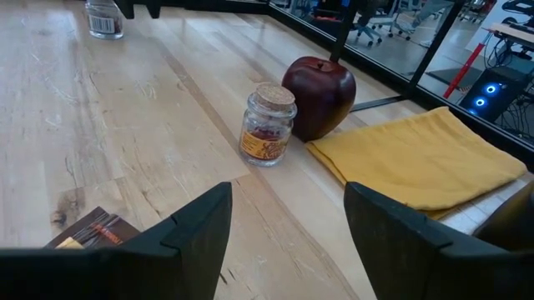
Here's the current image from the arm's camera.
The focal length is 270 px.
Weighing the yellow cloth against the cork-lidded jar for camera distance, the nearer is the cork-lidded jar.
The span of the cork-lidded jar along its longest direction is 7 cm.
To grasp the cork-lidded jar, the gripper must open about 4 cm.
